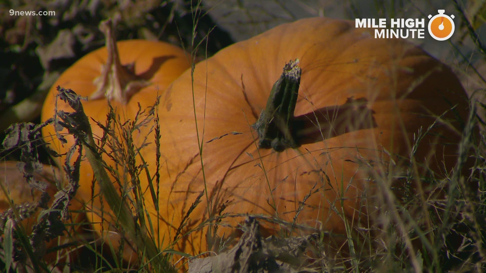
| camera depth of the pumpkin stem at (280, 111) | 603 millimeters |
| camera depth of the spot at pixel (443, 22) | 774 millimeters |
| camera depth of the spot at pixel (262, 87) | 671 millimeters |
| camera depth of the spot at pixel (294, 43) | 691 millimeters |
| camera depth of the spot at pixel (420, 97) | 644 millimeters |
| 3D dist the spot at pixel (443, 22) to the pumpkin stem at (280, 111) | 308 millimeters |
